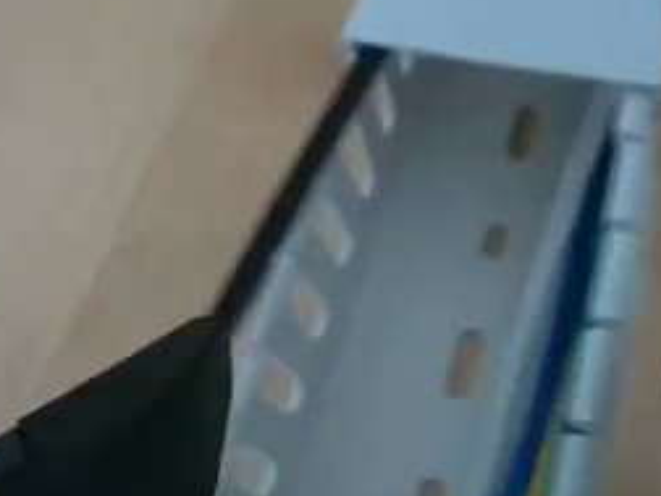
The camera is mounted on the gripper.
Operator: How far would I have to move to get from the spot at (279, 43) to the spot at (177, 387) in a straight line in mm? No need to be exact.
Robot: 123
Operator: How far is it from the spot at (439, 426) over to the spot at (295, 397) in mm? No need to be exact.
Robot: 28
Operator: Quick one: depth of the spot at (447, 400) in mm? No need to be exact.
Robot: 155
Operator: which one is more distant the spot at (279, 43) or the spot at (295, 397)
Robot: spot at (279, 43)
Operator: Which one's further back, the spot at (177, 387) or the spot at (195, 261)?
Robot: spot at (195, 261)
